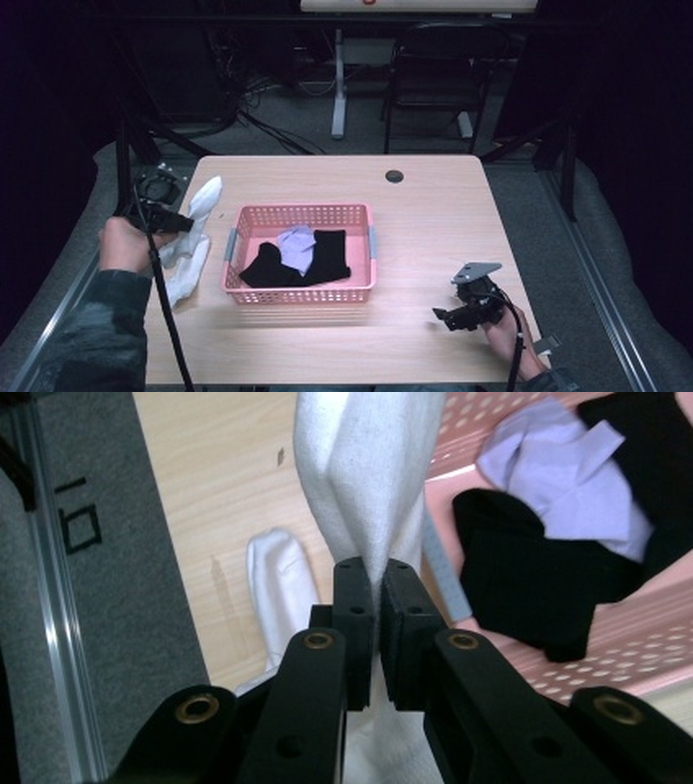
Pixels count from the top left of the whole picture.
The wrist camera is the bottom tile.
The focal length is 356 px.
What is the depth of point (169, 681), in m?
0.941
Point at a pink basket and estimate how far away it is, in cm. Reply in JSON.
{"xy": [604, 637], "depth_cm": 26.0}
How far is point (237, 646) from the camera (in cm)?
28.6
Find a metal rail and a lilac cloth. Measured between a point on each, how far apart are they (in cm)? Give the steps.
Metal rail: pixel (52, 594), depth: about 98.4 cm
Lilac cloth: pixel (564, 465), depth: about 26.5 cm
Difference across the image: about 99.2 cm
Depth difference = 98.4 - 26.5 = 71.9 cm
Total distance = sqrt(difference across the image^2 + depth difference^2) = sqrt(99.2^2 + 71.9^2) = 122.5 cm
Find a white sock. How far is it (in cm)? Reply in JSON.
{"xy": [371, 482], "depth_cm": 10.0}
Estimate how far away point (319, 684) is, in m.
0.063
